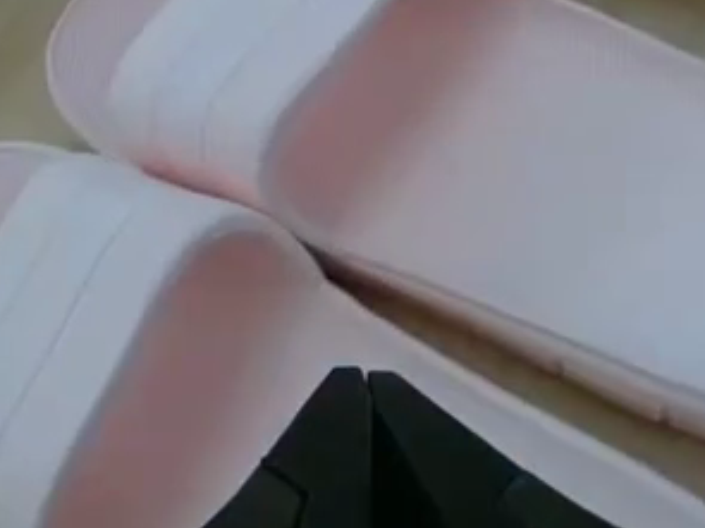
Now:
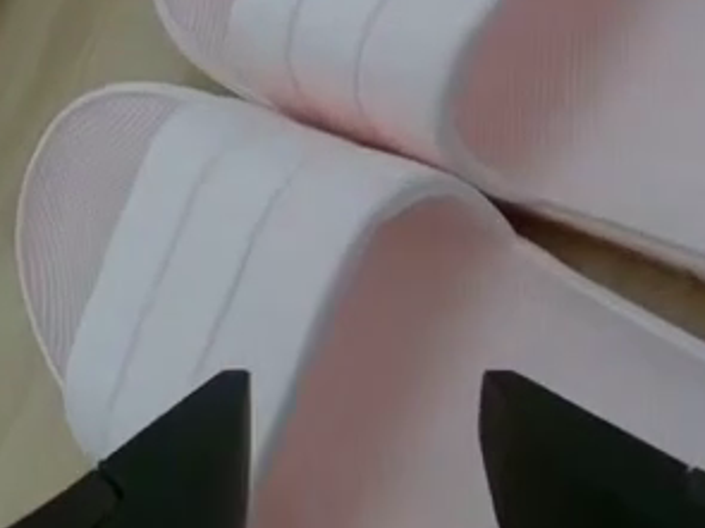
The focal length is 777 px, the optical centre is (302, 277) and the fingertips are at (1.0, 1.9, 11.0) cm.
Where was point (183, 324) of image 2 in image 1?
[27, 338]
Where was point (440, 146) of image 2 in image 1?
[264, 196]
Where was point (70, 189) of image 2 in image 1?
out of view
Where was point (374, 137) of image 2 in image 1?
[211, 188]
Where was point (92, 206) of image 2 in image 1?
out of view
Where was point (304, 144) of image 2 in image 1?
[150, 187]
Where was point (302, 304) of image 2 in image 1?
[127, 310]
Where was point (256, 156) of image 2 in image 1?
[109, 195]
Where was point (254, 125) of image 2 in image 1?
[111, 173]
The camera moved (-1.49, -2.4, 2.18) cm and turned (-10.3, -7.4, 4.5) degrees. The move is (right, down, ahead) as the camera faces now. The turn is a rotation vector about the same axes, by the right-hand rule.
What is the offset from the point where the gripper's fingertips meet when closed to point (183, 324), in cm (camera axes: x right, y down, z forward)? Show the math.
Same point in image 1: (27, 338)
Lens distortion: small
Corrected for the turn = (27, 338) rotated by (10.3, 7.4, -4.5) degrees = (136, 215)
Disparity in y = 215 - 324 = -109 px
Pixels from centre = 215 - 277 = -62 px
Depth = (focal length * move down - pixels from centre * move ahead) / disparity = (777 * (-2.4) - (-62) * 2.18) / (-109) = (-1864.8 - (-135.16)) / (-109) = -1729.64 / (-109) = 15.9 cm
Right of the camera = (x - centre x) * depth / focal length = (183 - 302) * 15.9 / 777 = -2.4 cm
Down from the camera = (y - centre y) * depth / focal length = (324 - 277) * 15.9 / 777 = 1.0 cm
Offset = (right, down, depth) - fingertips = (-2.4, 1.0, 15.9) - (1.0, 1.9, 11.0) = (-3.4, -0.9, 4.9) cm
Between the fingers? no
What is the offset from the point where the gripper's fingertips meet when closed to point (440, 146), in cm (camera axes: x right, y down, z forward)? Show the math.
Same point in image 1: (264, 196)
Lens distortion: small
Corrected for the turn = (264, 196) rotated by (10.3, 7.4, -4.5) degrees = (353, 50)
Disparity in y = 50 - 146 = -96 px
Pixels from centre = 50 - 277 = -227 px
Depth = (focal length * move down - pixels from centre * move ahead) / disparity = (777 * (-2.4) - (-227) * 2.18) / (-96) = (-1864.8 - (-494.86)) / (-96) = -1369.94 / (-96) = 14.3 cm
Right of the camera = (x - centre x) * depth / focal length = (440 - 302) * 14.3 / 777 = 2.5 cm
Down from the camera = (y - centre y) * depth / focal length = (146 - 277) * 14.3 / 777 = -2.4 cm
Offset = (right, down, depth) - fingertips = (2.5, -2.4, 14.3) - (1.0, 1.9, 11.0) = (1.5, -4.3, 3.3) cm
Between the fingers? no
